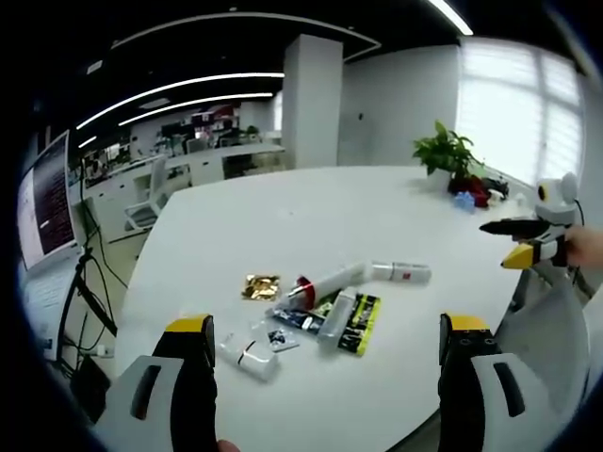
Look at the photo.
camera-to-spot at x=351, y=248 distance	0.463 m
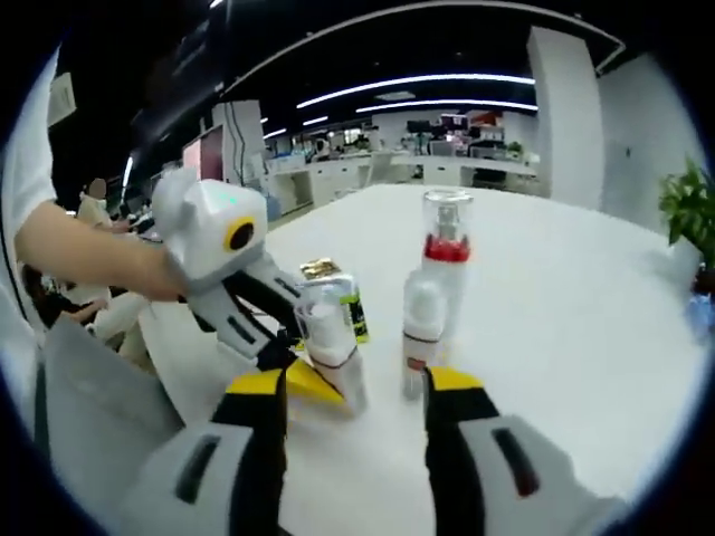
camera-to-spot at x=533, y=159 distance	3.585 m
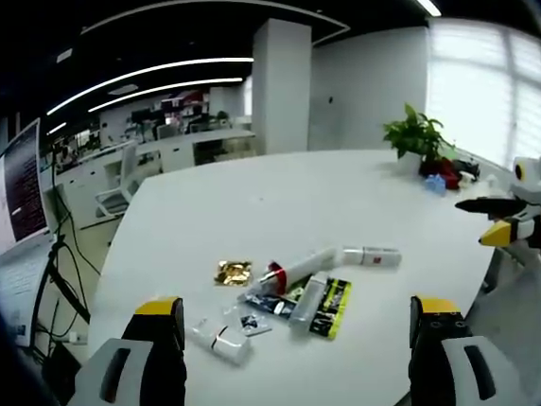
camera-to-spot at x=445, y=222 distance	0.455 m
